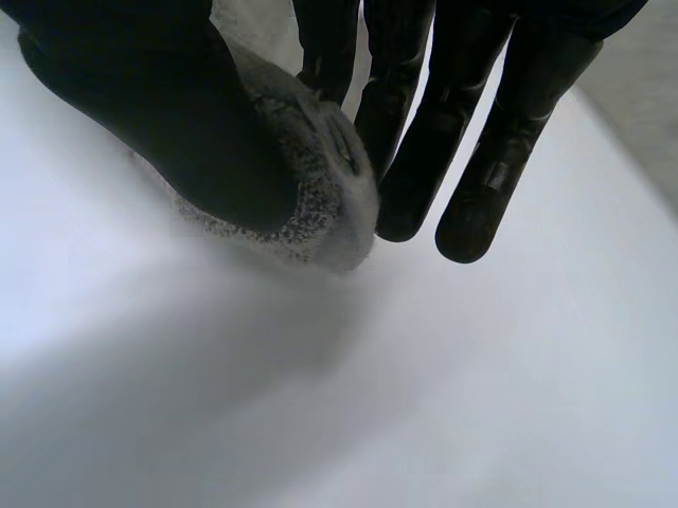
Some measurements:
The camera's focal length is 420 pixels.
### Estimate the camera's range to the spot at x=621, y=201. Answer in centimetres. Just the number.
52.9

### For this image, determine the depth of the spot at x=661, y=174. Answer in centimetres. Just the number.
56.6

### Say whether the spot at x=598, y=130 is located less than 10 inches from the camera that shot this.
no

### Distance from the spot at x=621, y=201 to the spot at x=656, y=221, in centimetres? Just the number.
5.8

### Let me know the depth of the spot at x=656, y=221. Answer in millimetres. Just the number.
538

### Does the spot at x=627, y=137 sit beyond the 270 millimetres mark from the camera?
yes

